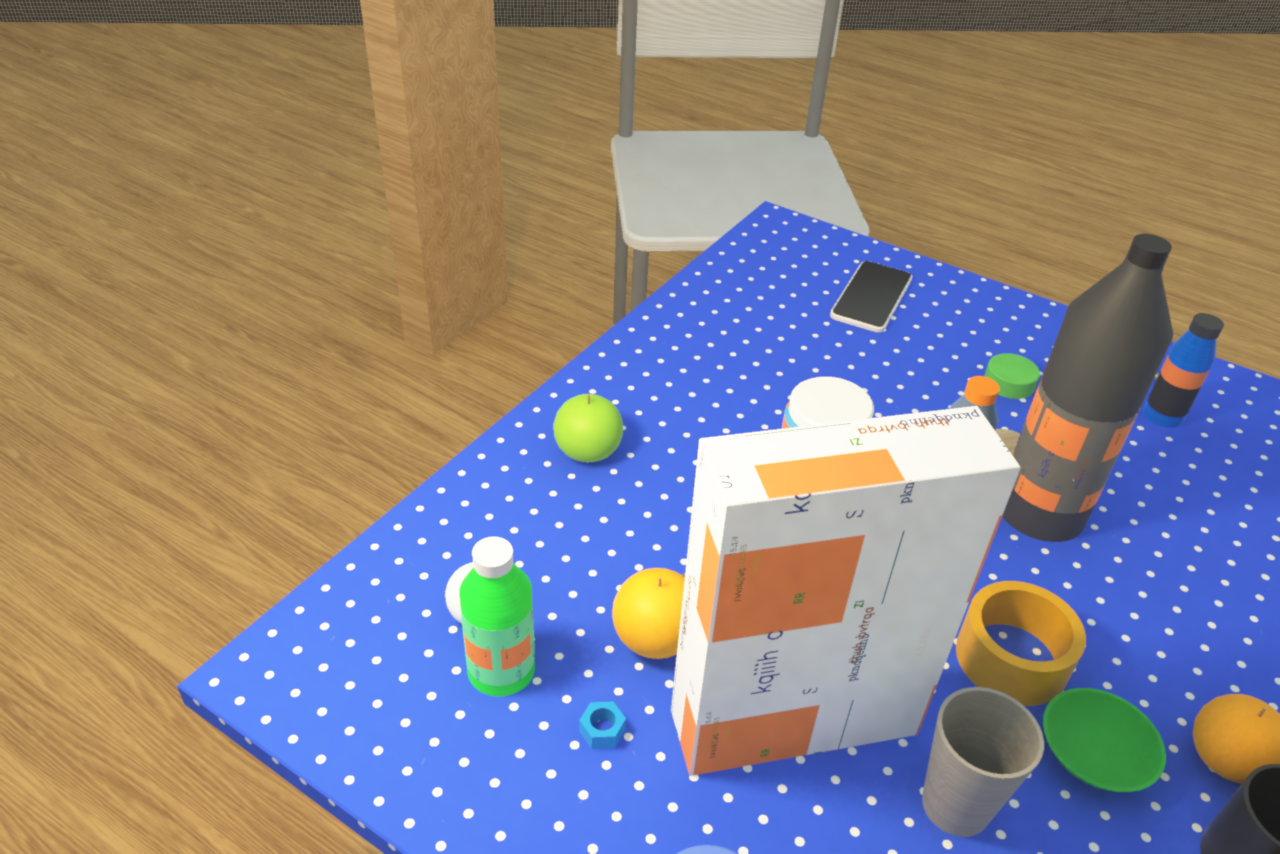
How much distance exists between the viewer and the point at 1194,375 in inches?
44.03

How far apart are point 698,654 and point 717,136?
1565 mm

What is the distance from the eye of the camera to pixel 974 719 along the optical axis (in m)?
0.788

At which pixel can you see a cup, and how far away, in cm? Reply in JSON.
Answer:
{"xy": [985, 745], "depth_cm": 79.7}

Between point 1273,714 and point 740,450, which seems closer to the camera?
point 740,450

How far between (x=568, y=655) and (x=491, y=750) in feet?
0.357

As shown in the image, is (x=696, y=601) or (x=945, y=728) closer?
(x=696, y=601)

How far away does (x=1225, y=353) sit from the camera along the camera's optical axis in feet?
7.907

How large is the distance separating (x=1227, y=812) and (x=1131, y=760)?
0.287ft

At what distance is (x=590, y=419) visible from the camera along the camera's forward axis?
1.043 meters

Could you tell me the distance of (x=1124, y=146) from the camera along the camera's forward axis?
3205 millimetres

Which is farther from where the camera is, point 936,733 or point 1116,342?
point 1116,342

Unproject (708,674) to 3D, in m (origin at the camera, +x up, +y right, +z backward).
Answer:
(-0.173, 0.048, -0.734)

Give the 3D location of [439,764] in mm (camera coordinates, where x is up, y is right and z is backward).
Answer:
(-264, -157, -820)

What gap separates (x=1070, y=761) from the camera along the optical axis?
840 mm

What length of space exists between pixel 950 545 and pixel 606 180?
7.736ft

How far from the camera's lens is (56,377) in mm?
2174

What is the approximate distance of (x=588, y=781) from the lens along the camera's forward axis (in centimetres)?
81.4
